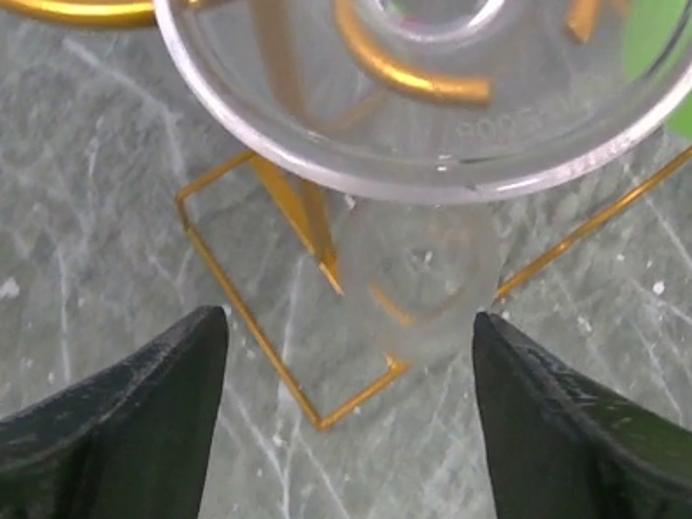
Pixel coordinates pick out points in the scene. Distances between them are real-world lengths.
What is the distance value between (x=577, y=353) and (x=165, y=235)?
26.1cm

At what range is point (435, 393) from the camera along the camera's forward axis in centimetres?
40.4

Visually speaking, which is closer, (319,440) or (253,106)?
(253,106)

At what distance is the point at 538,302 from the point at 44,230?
0.309 m

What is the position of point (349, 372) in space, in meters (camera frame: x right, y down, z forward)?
(0.002, 0.066, 0.408)

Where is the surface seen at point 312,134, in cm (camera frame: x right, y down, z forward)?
(-0.4, -1.5, 8.1)

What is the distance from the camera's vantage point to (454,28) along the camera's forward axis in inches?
3.37

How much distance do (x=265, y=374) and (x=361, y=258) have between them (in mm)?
90

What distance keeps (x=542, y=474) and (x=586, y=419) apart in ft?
0.039

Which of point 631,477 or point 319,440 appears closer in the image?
point 631,477

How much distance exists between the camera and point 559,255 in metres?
0.423

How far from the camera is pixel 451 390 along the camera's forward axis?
1.327 feet

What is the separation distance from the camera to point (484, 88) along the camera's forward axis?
0.081 metres

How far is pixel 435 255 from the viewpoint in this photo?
16.61 inches

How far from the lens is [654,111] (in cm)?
7.2

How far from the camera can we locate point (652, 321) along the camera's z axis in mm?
412

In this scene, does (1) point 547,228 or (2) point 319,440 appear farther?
(1) point 547,228

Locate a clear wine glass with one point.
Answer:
[442,7]
